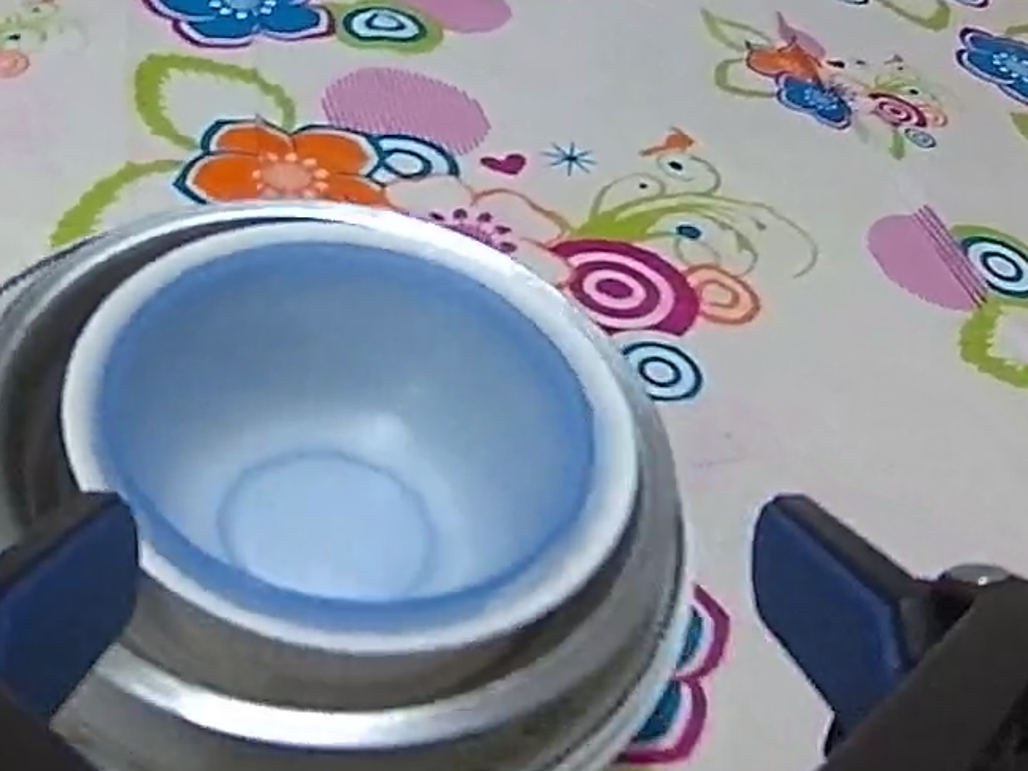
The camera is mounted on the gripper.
Panning which way, left or right, would be sensible if you want the grey metal bowl at pixel (x=227, y=727) centred in the shot?
Answer: left
If only the left half of the picture were kept, would the part of the grey metal bowl at pixel (x=227, y=727) be cropped out?
Answer: no
